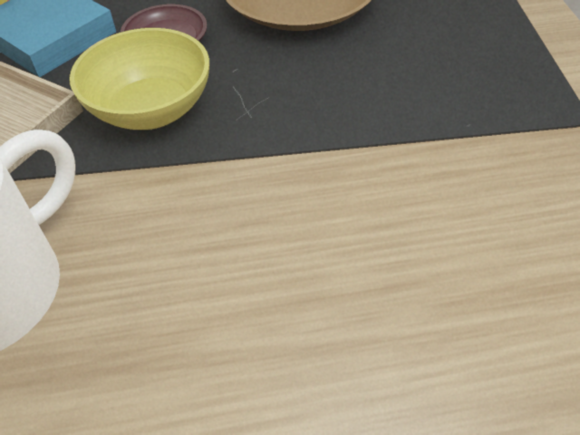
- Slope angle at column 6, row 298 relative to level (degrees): 90
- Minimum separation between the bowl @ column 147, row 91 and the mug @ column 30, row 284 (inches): 1.5
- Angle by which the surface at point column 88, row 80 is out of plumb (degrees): 27
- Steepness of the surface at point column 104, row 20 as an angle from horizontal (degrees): 90
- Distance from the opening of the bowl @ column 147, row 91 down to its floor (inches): 1.1
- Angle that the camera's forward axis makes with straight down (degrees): 39
